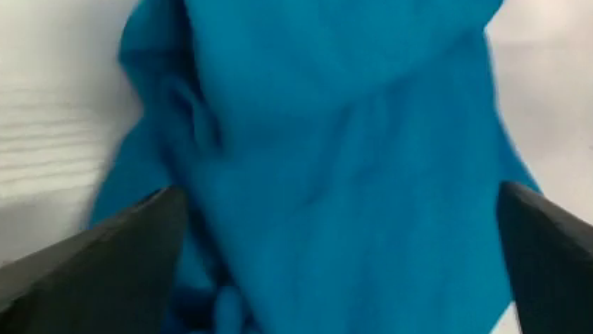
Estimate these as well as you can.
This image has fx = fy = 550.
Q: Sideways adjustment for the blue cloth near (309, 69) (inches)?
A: 0.6 inches left
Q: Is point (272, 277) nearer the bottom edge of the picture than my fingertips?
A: yes
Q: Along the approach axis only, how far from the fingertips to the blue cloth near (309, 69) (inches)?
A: roughly 2.6 inches
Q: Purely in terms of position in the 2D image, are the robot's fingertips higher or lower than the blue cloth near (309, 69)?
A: lower
